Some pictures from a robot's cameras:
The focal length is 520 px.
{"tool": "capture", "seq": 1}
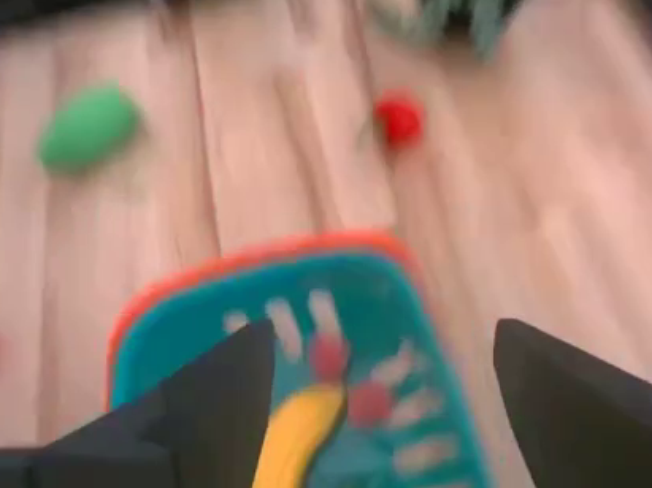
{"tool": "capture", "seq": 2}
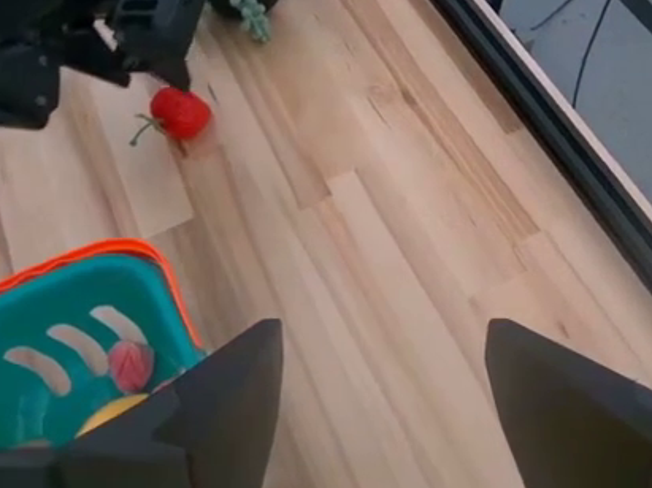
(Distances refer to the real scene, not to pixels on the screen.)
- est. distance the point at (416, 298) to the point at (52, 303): 8.6 inches
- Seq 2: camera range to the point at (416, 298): 13.4 inches
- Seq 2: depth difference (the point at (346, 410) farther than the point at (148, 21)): 2.5 inches
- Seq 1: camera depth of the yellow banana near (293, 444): 12.1 inches
